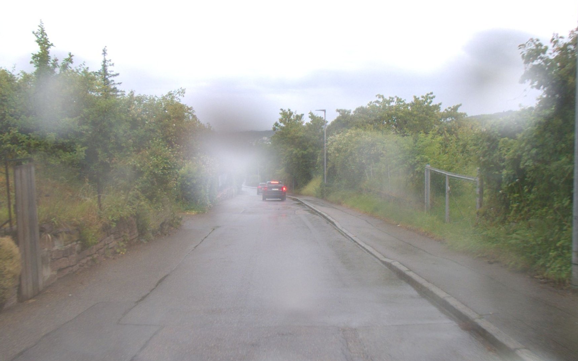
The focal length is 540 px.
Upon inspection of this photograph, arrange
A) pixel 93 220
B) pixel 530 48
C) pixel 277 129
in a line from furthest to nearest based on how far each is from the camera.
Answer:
1. pixel 277 129
2. pixel 93 220
3. pixel 530 48

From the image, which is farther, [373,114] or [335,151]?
[373,114]

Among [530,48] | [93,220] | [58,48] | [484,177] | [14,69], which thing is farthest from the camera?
[14,69]

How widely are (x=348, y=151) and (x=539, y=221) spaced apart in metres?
21.4

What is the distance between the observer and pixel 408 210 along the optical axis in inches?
663

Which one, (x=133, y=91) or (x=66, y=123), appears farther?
(x=133, y=91)

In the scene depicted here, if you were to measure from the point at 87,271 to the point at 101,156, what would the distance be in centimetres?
677

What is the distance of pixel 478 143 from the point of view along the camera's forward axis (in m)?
11.5

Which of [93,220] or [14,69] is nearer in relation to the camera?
[93,220]

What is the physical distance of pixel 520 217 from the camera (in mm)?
9634

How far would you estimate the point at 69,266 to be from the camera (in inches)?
313

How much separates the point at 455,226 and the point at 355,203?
1138 cm

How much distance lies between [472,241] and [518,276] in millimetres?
2546

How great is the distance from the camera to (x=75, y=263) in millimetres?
8235

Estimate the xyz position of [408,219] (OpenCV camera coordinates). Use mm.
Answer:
(3577, 1124, 16021)

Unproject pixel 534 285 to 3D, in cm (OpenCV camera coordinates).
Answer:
(322, 132, 703)

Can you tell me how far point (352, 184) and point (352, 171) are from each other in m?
0.71

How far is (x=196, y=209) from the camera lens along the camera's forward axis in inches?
927

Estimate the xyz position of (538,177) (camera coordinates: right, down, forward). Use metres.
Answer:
(3.87, -0.05, 8.27)

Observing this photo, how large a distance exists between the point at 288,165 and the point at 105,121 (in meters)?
50.6

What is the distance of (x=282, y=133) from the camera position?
2578 inches

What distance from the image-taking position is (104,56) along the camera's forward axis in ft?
111

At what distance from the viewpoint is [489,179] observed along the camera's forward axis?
1086 cm
